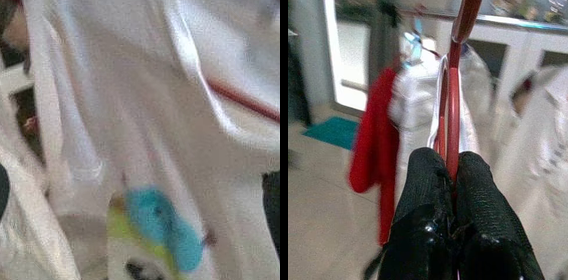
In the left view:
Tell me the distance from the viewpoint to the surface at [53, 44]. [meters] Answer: Approx. 0.614 meters.
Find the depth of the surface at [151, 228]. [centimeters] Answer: Approx. 52.2 centimeters.
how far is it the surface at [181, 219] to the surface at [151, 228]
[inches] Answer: Approx. 3.5 inches.
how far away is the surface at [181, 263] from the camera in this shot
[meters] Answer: Approx. 0.467 meters.
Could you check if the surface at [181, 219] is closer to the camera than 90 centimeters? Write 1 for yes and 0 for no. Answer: 1
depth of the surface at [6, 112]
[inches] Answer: Approx. 29.8 inches.
